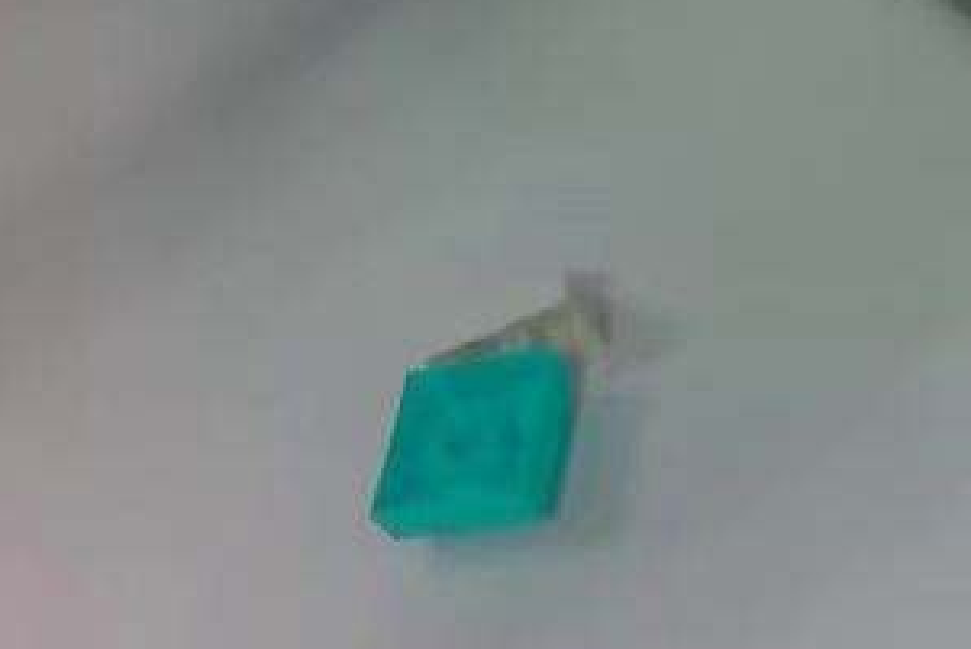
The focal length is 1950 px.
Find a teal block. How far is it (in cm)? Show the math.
Location: (479, 437)
Edge pixels: (475, 360), (475, 531)
Apparent span = 531 − 360 = 171 px
Actual span ≈ 3.2 cm
Distance from the camera = focal length × actual span ÷ apparent span = 1950 × 3.2 ÷ 171 = 36.5 cm
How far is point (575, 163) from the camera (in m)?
0.409
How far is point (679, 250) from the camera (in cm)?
37.9
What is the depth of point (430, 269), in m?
0.409
